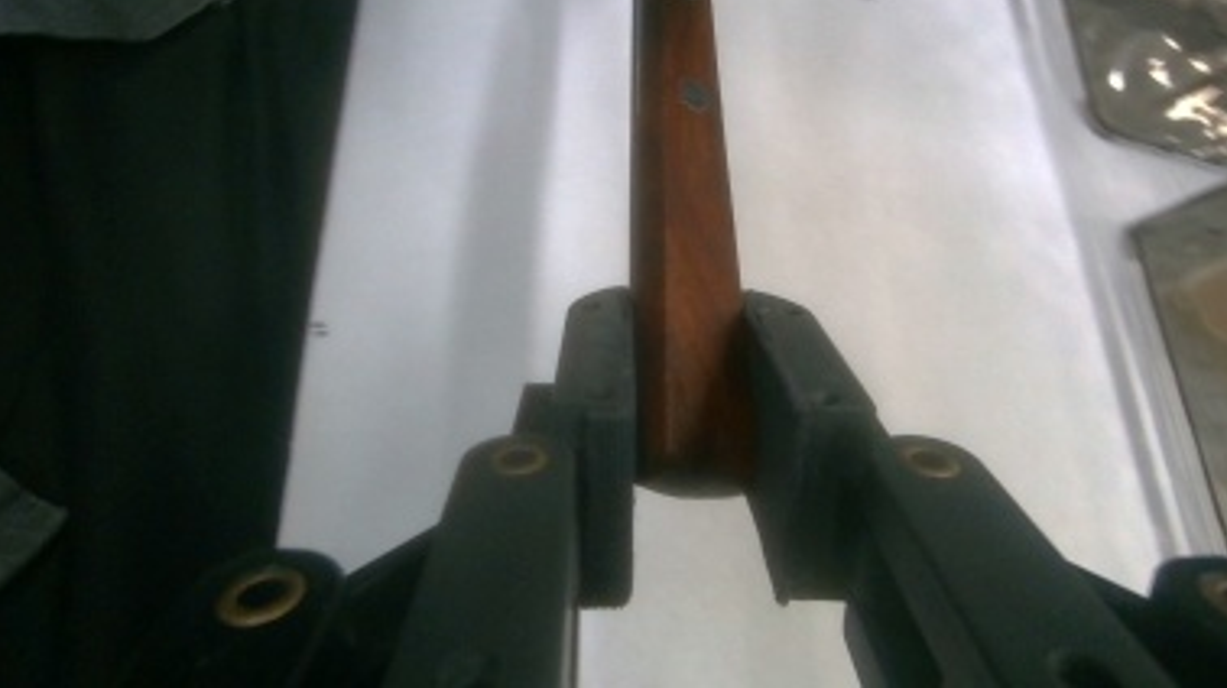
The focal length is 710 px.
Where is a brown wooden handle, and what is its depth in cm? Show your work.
Location: (686, 290)
Opposite edges: (635, 223), (733, 218)
Apparent size = sqrt((733 - 635)^2 + (223 - 218)^2) = 98 px
Actual size ≈ 1.2 cm
Distance from the camera = focal length * actual size / apparent size = 710 * 1.2 / 98 = 8.7 cm
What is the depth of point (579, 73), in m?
0.18
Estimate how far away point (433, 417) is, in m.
0.14
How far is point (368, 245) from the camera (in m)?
0.14
